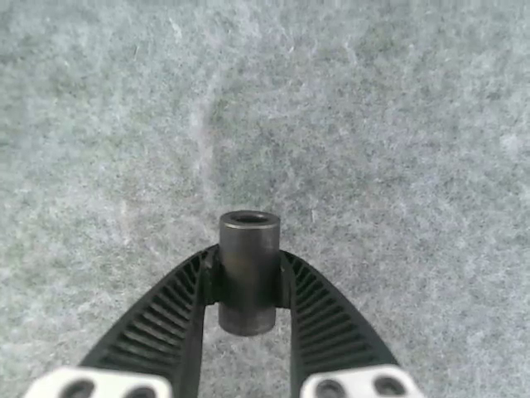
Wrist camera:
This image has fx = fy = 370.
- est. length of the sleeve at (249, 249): 4.2 cm
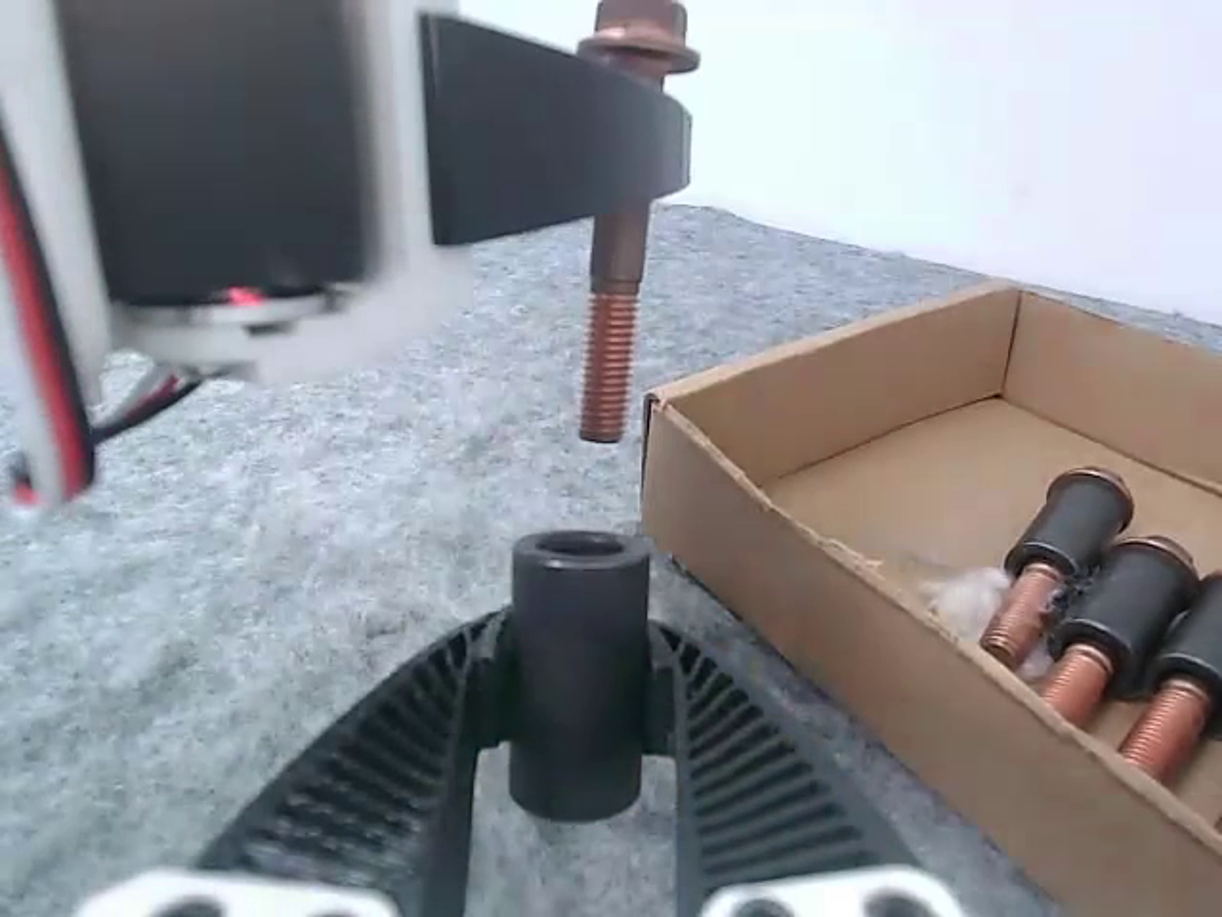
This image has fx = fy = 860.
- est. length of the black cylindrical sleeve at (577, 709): 4.0 cm
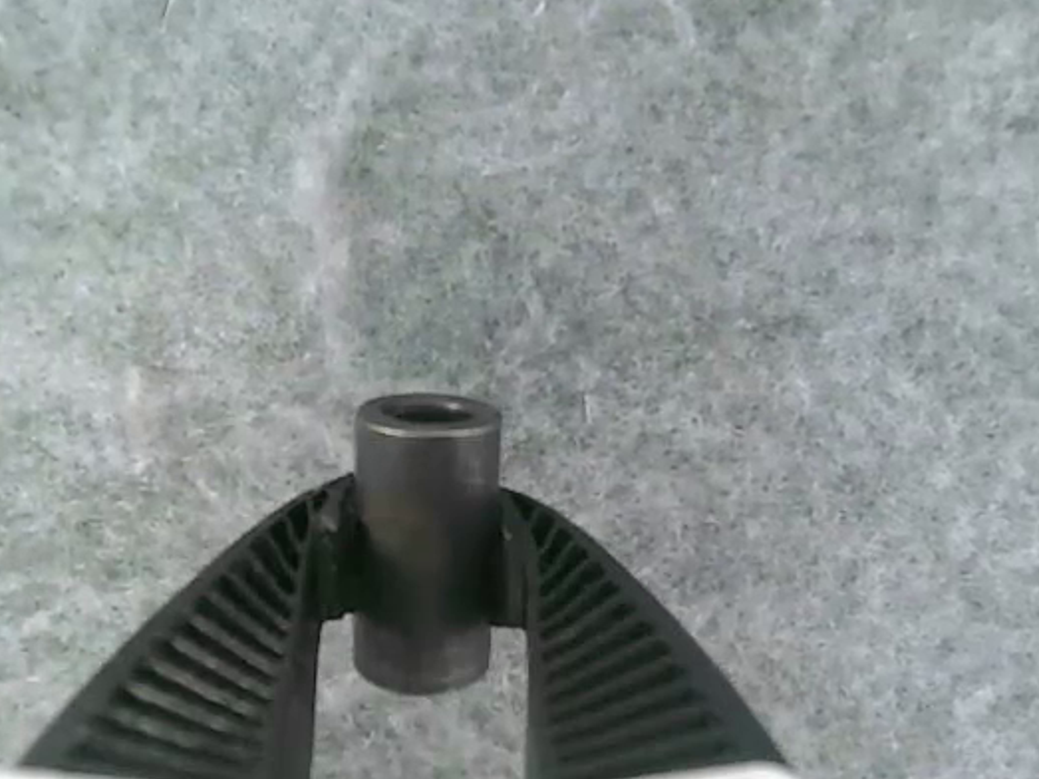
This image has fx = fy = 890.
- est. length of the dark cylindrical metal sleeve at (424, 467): 4.2 cm
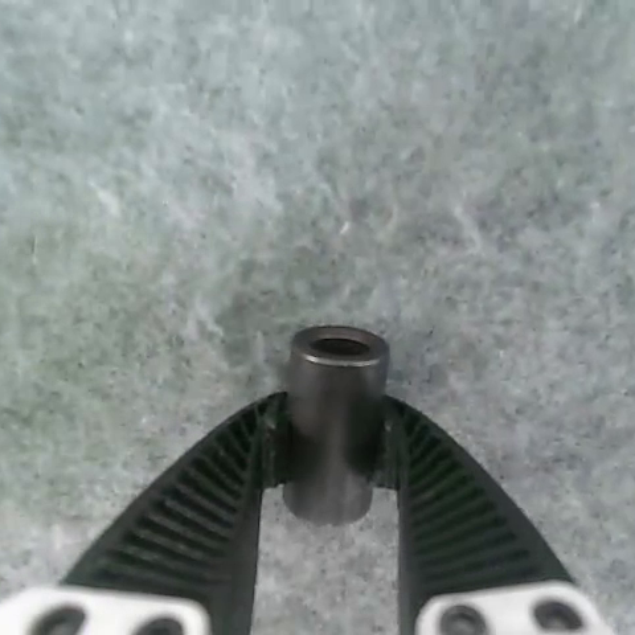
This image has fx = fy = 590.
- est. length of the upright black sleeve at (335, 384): 3.9 cm
